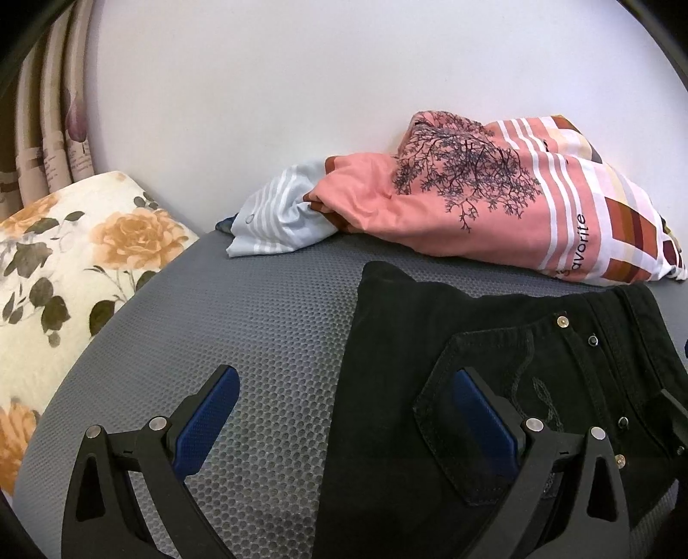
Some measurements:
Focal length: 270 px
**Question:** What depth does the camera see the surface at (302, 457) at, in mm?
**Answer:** About 128 mm.

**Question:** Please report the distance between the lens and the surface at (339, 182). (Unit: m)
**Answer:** The depth is 0.286 m.

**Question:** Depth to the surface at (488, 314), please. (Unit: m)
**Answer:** 0.159 m from the camera.

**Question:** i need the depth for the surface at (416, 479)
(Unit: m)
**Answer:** 0.089 m from the camera.

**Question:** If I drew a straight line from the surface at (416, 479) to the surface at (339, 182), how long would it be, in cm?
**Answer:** It comes to 28.6 cm.

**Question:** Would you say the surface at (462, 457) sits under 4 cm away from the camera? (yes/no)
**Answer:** No.

